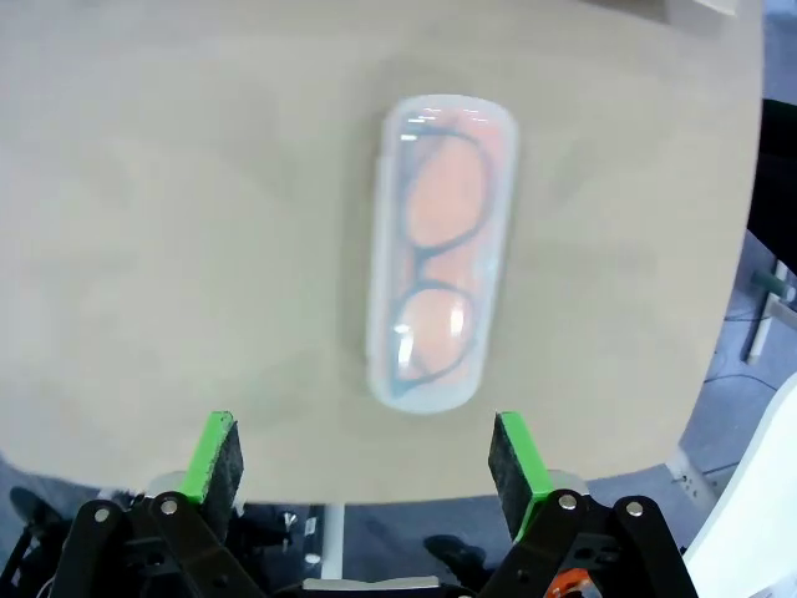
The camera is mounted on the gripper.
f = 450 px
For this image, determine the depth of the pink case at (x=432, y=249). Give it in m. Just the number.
0.236

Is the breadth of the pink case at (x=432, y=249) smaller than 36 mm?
No.

